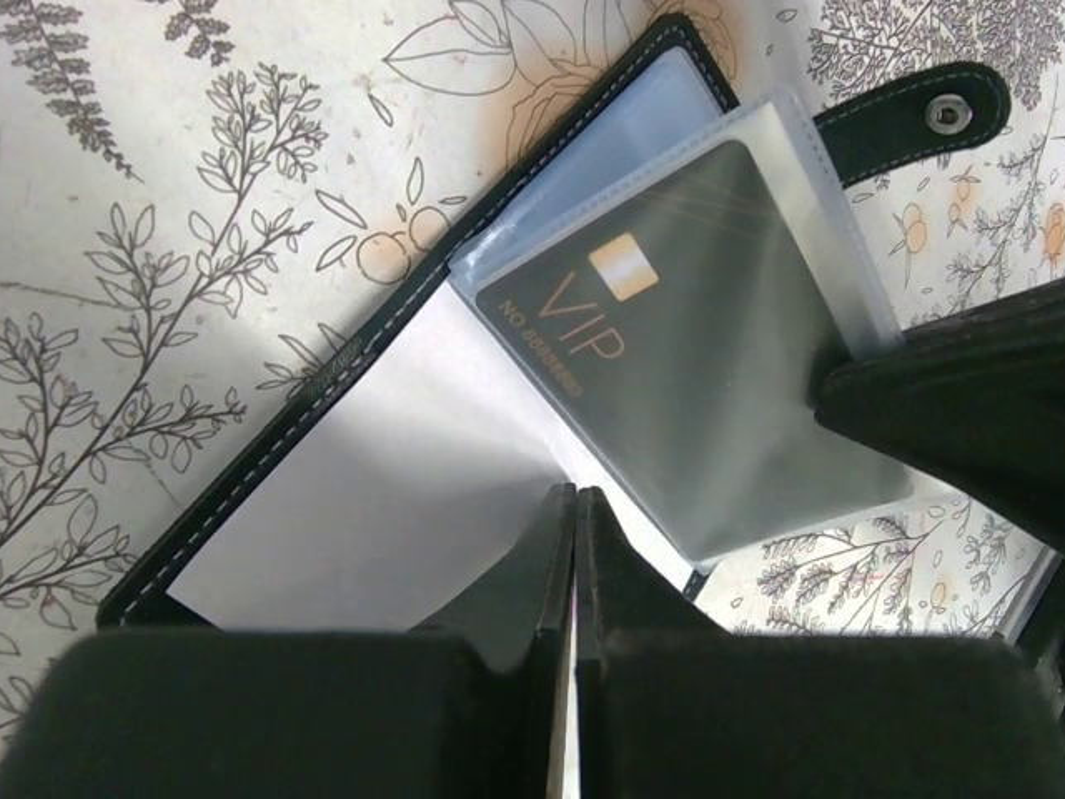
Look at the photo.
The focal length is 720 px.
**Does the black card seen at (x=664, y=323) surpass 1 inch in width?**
Yes

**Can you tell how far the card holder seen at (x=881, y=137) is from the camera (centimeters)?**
Around 14.8 centimeters

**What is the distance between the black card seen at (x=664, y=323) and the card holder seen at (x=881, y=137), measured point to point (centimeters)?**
Around 6.5 centimeters

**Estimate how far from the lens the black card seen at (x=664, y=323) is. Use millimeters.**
Around 131 millimeters

